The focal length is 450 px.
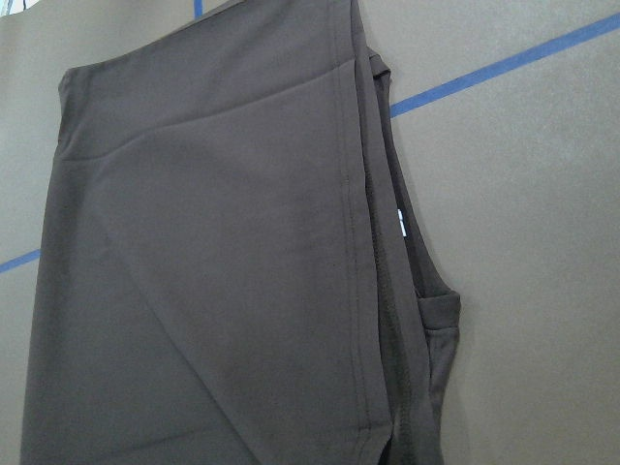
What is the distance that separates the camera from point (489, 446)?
0.744ft

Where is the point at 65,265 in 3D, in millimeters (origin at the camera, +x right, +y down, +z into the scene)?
(-228, 32, 416)

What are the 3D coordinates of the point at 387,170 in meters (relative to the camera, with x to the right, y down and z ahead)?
(0.051, -0.040, 0.297)

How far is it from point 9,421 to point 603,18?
0.546 metres

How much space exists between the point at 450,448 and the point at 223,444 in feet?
0.472

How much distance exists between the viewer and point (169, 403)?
1.047 feet

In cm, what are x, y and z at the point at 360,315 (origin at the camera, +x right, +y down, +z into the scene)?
(3.0, 5.2, 27.4)

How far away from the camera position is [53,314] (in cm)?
40.1

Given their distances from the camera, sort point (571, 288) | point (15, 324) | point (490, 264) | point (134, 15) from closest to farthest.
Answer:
point (571, 288) → point (490, 264) → point (15, 324) → point (134, 15)

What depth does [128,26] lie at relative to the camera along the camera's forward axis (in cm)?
50.1

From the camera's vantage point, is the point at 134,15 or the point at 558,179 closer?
the point at 558,179

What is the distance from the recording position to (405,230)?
0.280 metres

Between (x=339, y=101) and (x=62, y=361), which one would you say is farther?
(x=62, y=361)

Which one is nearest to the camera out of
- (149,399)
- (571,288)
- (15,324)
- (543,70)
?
(571,288)

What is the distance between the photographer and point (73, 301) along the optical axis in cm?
39.6

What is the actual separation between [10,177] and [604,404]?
59.2cm

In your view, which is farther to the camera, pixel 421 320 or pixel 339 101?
pixel 339 101

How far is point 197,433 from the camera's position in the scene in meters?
0.301

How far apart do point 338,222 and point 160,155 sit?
0.197m

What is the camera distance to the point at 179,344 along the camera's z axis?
0.330 meters

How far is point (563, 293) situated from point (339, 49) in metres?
0.238

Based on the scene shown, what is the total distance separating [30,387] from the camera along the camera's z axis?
0.385 m

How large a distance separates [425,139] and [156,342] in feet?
0.808
